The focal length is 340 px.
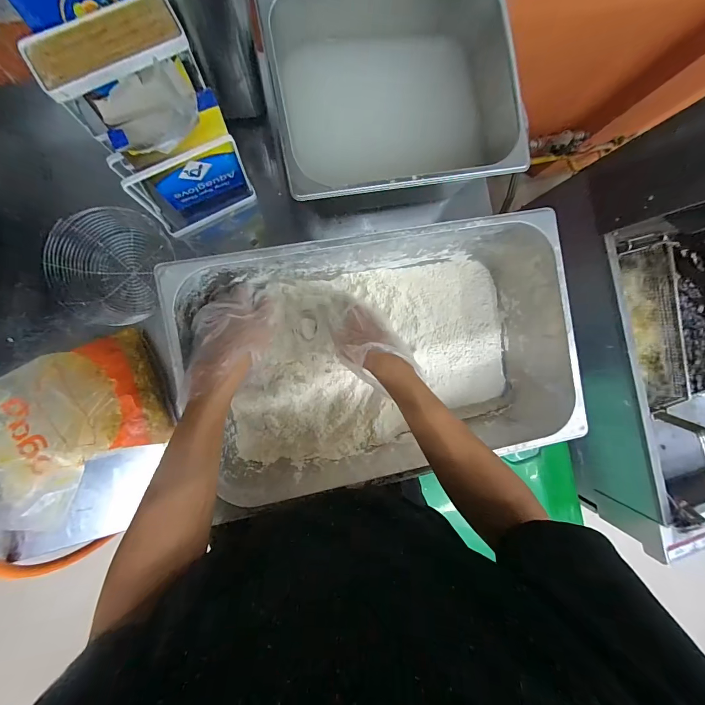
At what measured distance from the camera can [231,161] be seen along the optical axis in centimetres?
46.5

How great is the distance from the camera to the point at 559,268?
45.3cm

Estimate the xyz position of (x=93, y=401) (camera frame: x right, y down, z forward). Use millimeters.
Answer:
(-460, 88, 597)

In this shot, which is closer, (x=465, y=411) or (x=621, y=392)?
(x=465, y=411)

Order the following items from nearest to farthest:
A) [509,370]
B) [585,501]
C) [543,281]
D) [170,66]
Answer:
[170,66]
[543,281]
[509,370]
[585,501]

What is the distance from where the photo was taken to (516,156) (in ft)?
1.459

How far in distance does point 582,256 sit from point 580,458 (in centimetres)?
46.4

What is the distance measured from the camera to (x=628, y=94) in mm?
1021

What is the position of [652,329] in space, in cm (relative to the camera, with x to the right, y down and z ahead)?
(60.6, -4.6, 67.9)

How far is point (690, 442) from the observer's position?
0.699 metres

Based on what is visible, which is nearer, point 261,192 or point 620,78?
point 261,192

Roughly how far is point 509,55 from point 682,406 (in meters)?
0.747

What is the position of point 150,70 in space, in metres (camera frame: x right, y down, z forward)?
(-0.211, -0.295, 0.351)

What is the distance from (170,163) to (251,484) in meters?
0.425

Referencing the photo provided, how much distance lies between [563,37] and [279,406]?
142.5 cm

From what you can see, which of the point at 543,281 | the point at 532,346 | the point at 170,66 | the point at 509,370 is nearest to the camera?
the point at 170,66

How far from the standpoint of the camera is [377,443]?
53.2 centimetres

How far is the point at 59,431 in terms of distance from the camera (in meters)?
0.561

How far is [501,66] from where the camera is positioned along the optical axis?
1.475 ft

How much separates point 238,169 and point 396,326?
0.333m

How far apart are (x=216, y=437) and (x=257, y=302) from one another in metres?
0.194

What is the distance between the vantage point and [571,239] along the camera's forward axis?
68.3 cm

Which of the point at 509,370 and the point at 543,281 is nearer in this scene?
the point at 543,281
